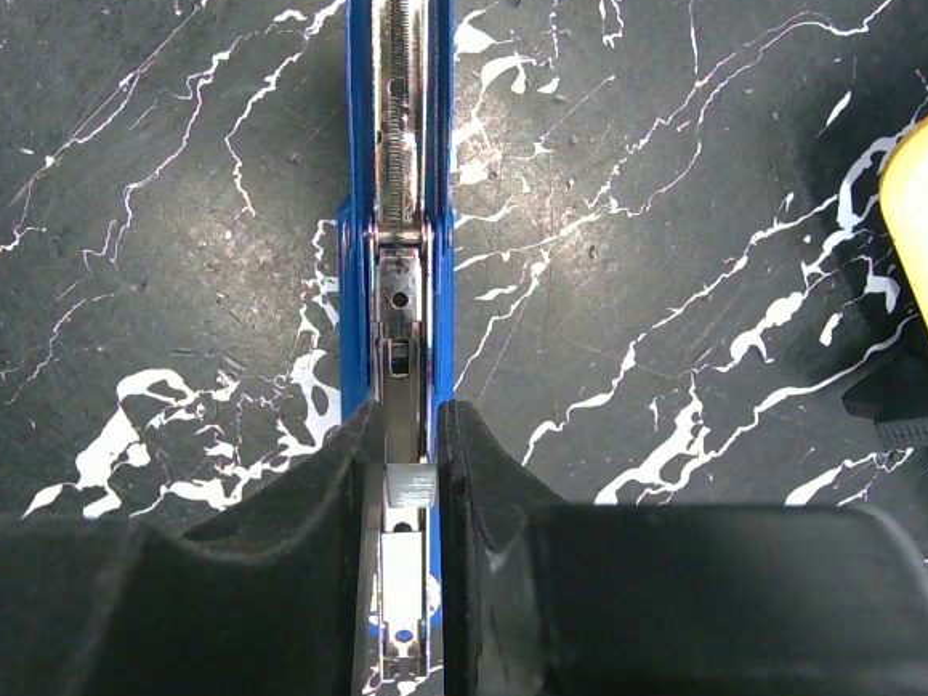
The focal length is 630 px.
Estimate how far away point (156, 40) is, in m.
0.156
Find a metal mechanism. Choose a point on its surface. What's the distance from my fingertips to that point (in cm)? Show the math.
Where the fingertips would meet: at (414, 412), depth ~ 14.9 cm
Metal mechanism: at (403, 230), depth ~ 16.2 cm
Forward = object depth - fingertip depth = 16.2 - 14.9 = 1.3 cm
Right of the fingertips ~ -0.4 cm
Down from the fingertips ~ -4.5 cm
Straight-line distance = sqrt(forward**2 + right**2 + down**2) = sqrt(1.3**2 + (-0.4)**2 + (-4.5)**2) = 4.7 cm
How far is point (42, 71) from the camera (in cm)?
15.6
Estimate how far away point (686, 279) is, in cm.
19.4
